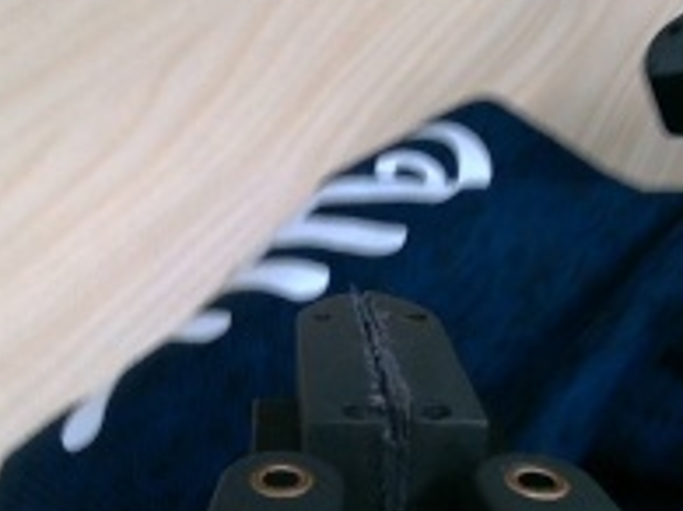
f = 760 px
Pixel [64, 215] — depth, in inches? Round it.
10
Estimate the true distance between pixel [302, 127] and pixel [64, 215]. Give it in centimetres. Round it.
9
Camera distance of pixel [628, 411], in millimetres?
172
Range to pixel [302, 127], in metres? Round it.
0.28
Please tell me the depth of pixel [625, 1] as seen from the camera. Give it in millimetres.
367
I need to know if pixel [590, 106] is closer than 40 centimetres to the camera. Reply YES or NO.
YES
